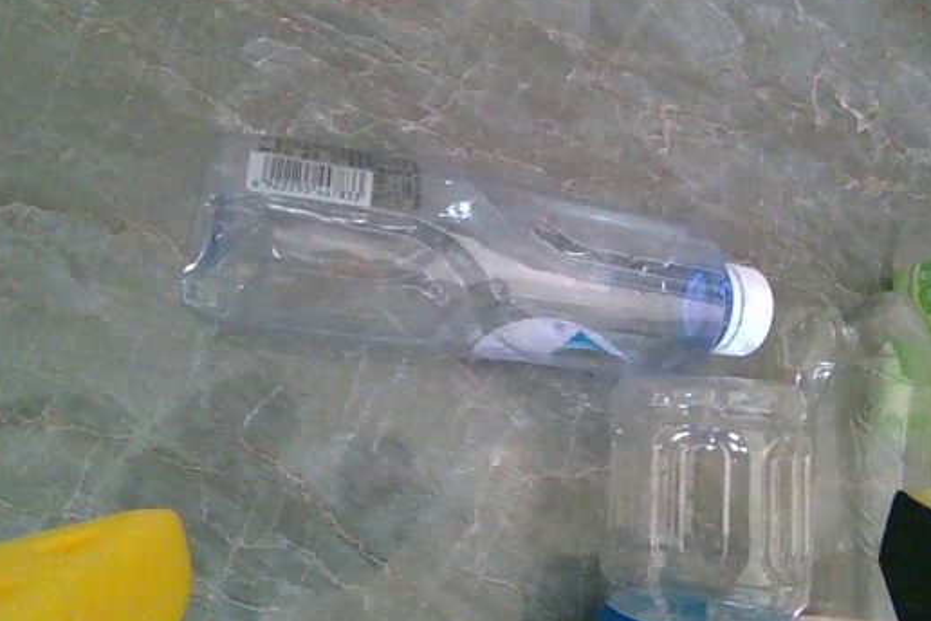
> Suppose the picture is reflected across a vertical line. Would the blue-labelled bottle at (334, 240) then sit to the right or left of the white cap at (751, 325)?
right
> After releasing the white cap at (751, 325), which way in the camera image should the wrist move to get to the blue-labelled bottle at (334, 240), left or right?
left
